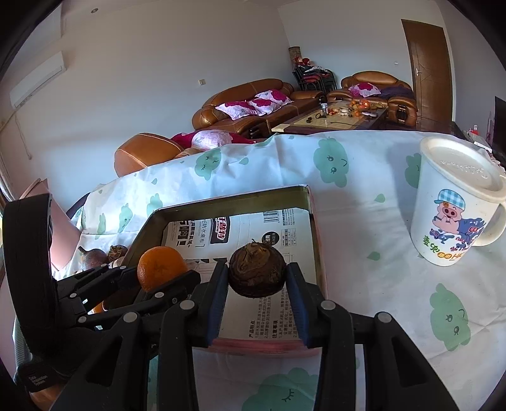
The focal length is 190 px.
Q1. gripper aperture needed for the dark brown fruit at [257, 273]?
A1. 3.4 cm

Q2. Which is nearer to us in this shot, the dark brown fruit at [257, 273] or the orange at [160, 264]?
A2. The dark brown fruit

